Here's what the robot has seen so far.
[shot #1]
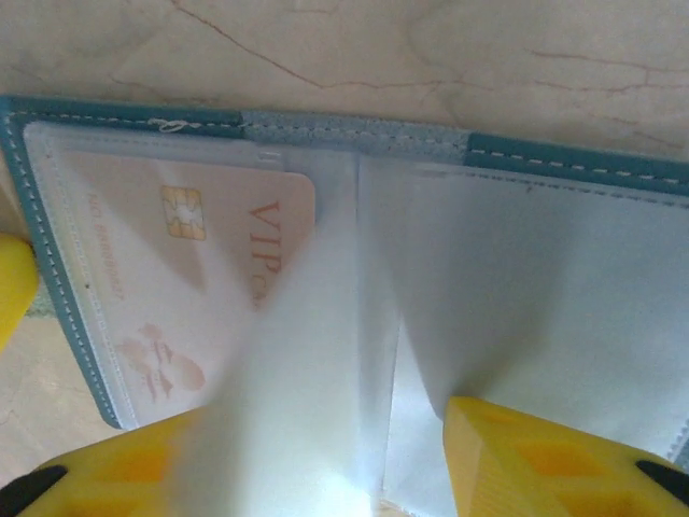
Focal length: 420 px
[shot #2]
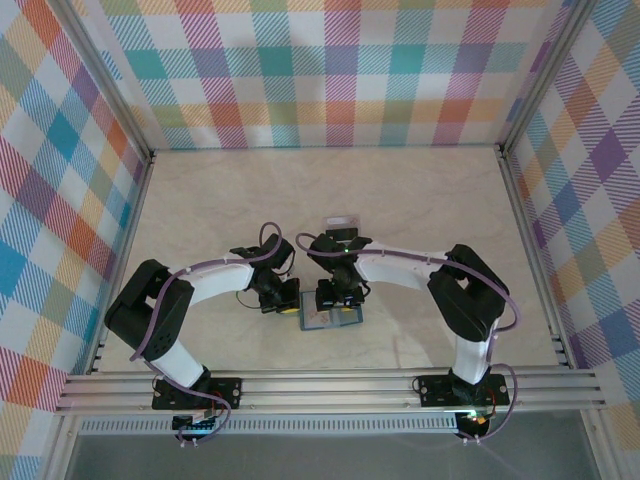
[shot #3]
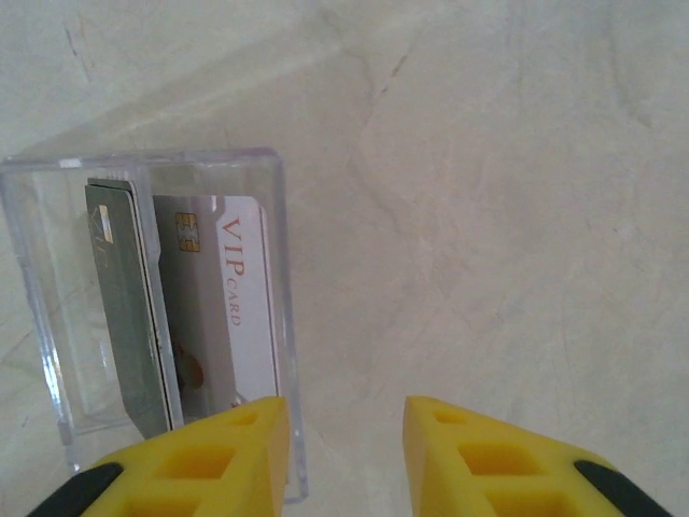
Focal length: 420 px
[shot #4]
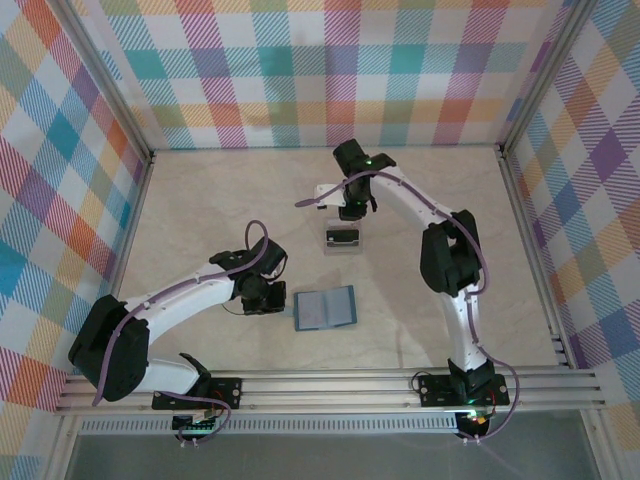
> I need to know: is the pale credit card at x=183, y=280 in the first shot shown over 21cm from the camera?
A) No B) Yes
A
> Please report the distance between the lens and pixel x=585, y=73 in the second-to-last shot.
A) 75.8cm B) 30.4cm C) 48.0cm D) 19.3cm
D
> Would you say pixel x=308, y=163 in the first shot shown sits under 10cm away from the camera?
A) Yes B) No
A
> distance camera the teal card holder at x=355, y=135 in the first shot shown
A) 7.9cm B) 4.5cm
A
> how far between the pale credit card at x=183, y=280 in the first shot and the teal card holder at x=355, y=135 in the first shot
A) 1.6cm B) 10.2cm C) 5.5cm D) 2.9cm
C
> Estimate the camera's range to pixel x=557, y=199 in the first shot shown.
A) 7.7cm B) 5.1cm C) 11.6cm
A
